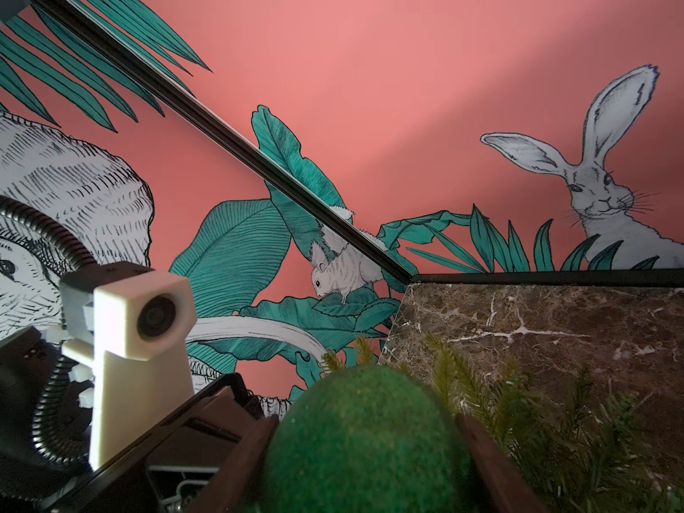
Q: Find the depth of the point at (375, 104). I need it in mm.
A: About 418 millimeters
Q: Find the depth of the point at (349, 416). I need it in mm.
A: About 70 millimeters
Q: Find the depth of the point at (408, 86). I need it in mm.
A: About 367 millimeters
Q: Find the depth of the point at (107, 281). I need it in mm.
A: About 124 millimeters
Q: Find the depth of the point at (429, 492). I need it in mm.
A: About 60 millimeters
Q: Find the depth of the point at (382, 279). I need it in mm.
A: About 857 millimeters
